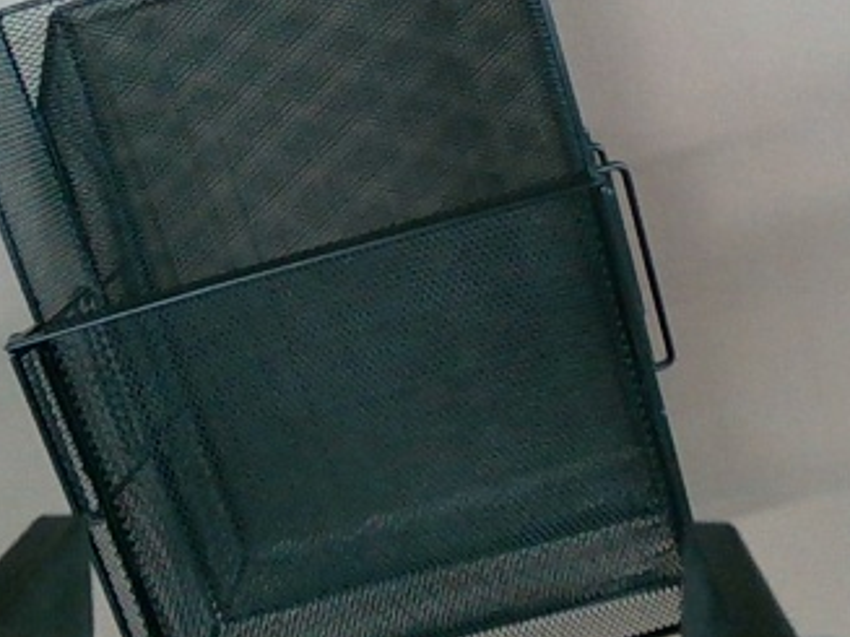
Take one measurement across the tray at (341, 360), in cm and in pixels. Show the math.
Real size ≈ 25.3 cm
Opposite edges: (32, 405), (625, 238)
Size in the image = √((625 − 32)² + (405 − 238)²) = 616 px
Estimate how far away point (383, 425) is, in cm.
55.2
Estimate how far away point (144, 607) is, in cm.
44.4
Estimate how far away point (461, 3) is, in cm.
52.5
